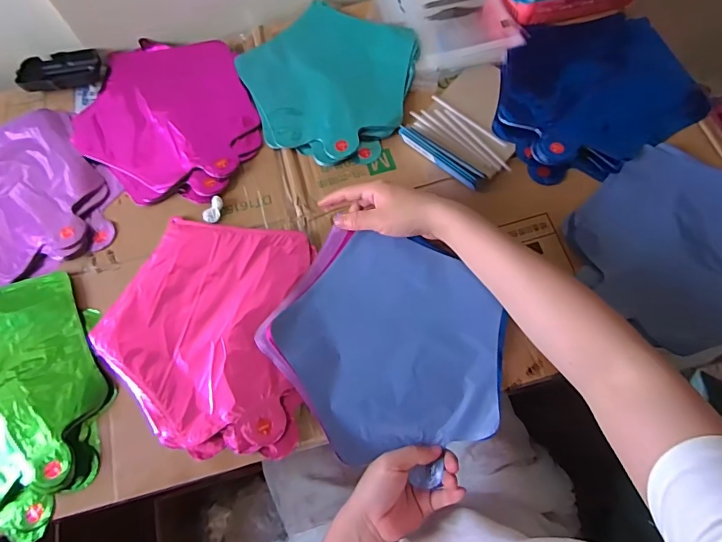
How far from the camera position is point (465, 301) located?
1.576 ft

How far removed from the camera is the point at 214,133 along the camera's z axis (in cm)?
57.8

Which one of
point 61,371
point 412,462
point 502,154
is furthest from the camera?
point 502,154

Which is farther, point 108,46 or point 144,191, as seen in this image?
point 108,46

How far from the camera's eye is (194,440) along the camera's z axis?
442mm

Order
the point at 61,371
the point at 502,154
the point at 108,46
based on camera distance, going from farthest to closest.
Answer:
the point at 108,46, the point at 502,154, the point at 61,371

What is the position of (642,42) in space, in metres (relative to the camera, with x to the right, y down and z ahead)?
(0.388, -0.314, 0.622)

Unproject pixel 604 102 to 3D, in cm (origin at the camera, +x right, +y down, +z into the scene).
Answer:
(29.7, -20.5, 55.1)

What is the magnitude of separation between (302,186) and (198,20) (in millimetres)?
323

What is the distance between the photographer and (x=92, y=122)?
23.98 inches

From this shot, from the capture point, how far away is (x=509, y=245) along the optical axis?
0.411 m

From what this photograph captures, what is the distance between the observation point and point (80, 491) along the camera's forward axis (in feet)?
1.472

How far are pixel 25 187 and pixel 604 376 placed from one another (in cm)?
67.5

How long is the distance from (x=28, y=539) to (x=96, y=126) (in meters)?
0.482

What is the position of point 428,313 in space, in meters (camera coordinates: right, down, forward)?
(0.072, 0.046, 0.482)

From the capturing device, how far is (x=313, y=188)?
1.804ft

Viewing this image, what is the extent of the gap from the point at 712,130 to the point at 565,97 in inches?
7.43

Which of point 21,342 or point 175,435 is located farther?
point 21,342

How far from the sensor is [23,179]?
1.867 feet

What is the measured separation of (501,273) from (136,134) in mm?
492

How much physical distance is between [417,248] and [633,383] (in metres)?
0.234

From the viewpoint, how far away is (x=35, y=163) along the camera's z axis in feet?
1.894

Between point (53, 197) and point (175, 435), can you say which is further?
point (53, 197)
